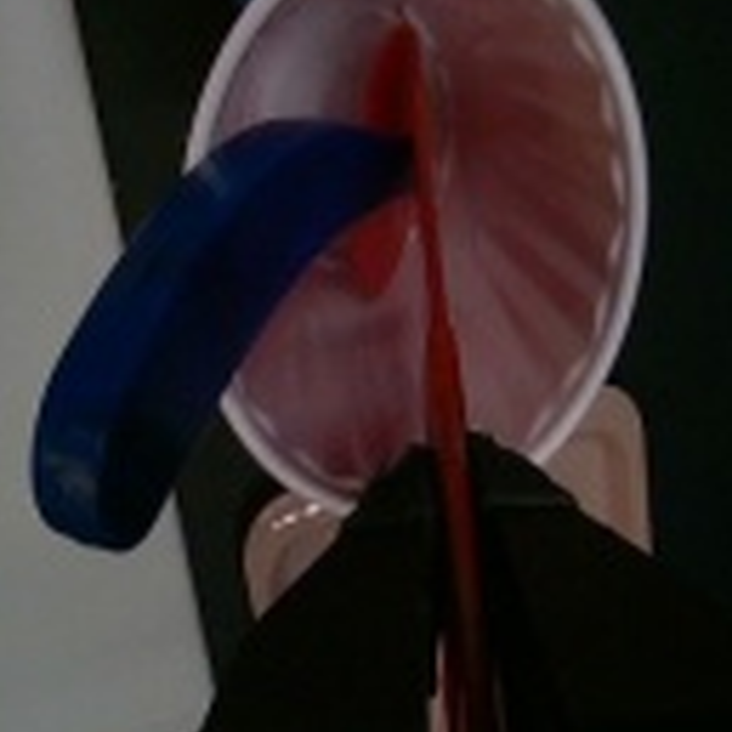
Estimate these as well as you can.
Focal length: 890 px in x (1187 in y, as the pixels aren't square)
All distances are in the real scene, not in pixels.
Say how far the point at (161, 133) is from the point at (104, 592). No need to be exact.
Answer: ~12 cm
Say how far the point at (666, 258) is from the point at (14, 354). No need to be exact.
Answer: ~23 cm
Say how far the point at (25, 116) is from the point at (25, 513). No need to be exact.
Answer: ~10 cm
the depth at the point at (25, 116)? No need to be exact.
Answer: ~27 cm
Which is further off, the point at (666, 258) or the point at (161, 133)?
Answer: the point at (666, 258)
